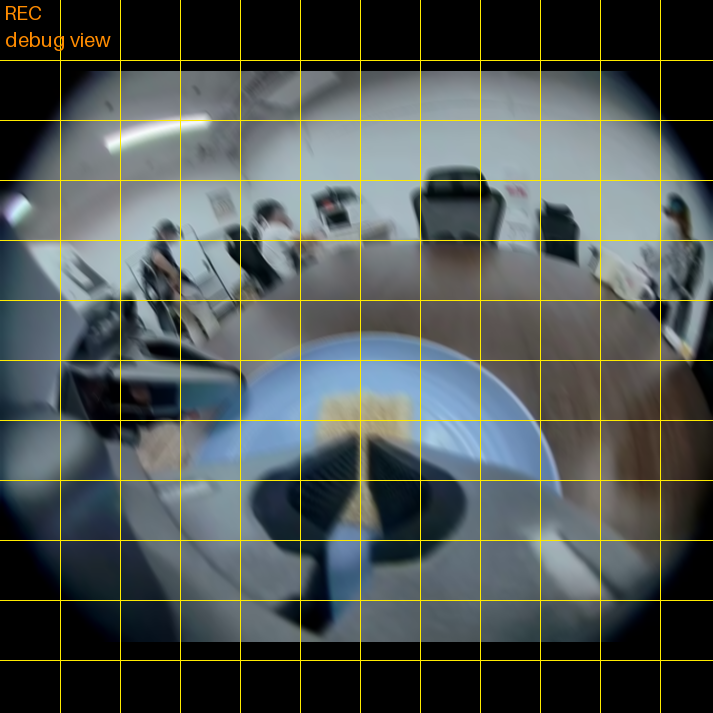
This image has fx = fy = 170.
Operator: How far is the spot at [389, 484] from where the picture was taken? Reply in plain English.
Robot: It's roughly 8.0 cm from the lens.
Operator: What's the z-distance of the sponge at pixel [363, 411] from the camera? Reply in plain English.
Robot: I'd estimate 11.9 cm.
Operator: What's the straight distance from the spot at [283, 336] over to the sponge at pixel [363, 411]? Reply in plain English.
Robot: 19.8 cm or so.
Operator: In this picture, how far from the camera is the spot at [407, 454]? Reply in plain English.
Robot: 7.6 cm.
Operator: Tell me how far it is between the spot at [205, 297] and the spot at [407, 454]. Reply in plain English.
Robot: About 412.5 cm, straight-line.
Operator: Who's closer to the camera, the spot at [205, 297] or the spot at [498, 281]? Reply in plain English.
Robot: The spot at [498, 281] is closer to the camera.
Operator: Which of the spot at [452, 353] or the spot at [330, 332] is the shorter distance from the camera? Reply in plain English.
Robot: The closer one is the spot at [452, 353].
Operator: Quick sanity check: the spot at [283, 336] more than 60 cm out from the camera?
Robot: No
